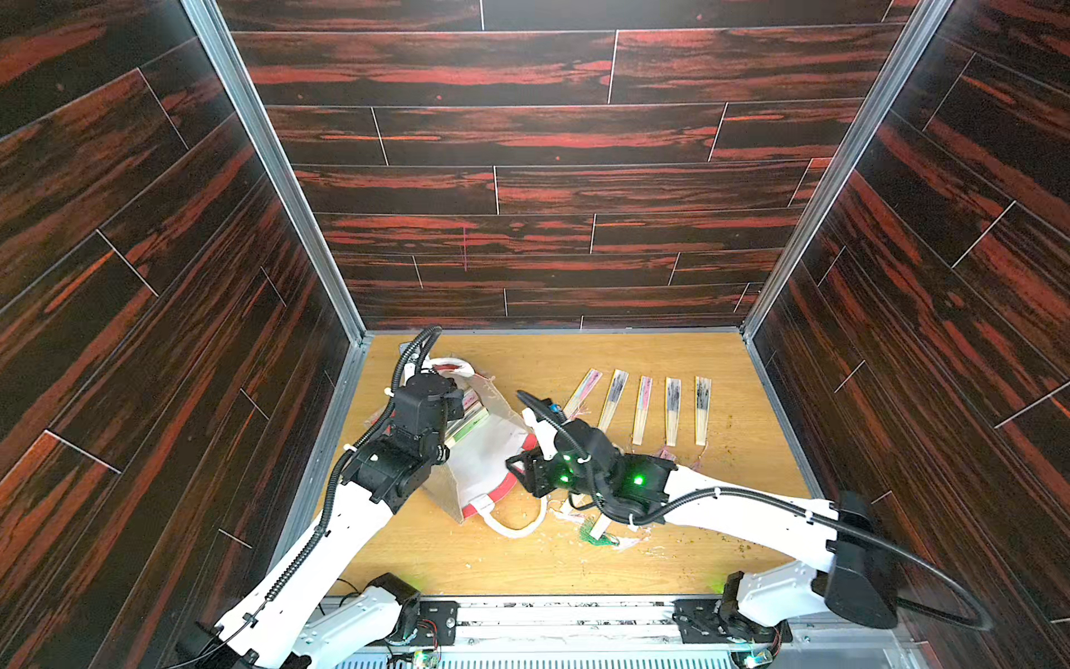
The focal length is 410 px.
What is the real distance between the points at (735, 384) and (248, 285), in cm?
114.9
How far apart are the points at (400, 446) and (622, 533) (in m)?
0.537
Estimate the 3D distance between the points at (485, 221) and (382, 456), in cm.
65.0
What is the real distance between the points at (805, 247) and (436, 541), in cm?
109.9
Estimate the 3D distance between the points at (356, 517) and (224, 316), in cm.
51.3
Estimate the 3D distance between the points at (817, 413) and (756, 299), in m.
0.367
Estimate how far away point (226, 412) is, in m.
0.739
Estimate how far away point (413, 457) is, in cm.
53.6
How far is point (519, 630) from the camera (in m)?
0.760
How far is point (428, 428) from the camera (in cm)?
53.5
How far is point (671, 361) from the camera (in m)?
1.147
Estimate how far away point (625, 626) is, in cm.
75.9
